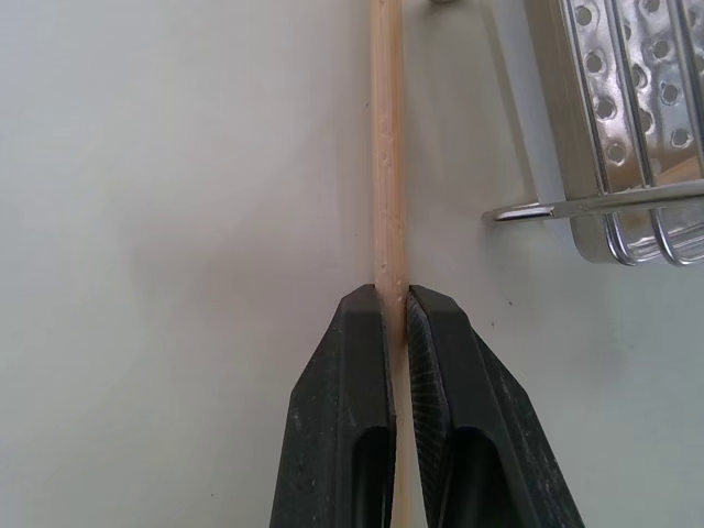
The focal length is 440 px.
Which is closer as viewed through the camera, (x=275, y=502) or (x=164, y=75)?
(x=275, y=502)

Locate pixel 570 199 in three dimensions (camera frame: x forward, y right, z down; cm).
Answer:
(10.5, 5.3, -1.6)

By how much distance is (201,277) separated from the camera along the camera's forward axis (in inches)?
3.91

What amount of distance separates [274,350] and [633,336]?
9.5cm

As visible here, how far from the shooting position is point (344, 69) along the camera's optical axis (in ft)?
0.337

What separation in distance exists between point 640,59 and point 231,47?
9.4cm

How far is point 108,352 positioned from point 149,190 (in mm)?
38

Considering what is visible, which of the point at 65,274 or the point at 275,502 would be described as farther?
the point at 65,274

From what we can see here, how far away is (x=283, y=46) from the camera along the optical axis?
0.101m

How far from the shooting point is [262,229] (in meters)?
0.101

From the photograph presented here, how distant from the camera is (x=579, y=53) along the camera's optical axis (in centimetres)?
9.5

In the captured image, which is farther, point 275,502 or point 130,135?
point 130,135

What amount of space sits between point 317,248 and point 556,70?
0.069 meters

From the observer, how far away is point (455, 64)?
10.8 cm

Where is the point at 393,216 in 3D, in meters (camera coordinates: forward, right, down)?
(0.099, 0.009, -0.012)

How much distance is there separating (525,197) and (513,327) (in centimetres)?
3.4

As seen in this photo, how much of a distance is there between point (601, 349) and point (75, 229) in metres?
0.133

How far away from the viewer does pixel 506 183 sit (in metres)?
0.111

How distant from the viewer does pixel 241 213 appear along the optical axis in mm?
100

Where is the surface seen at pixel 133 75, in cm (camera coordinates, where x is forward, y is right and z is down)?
(9.8, -4.9, -4.4)

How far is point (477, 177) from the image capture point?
0.358 feet
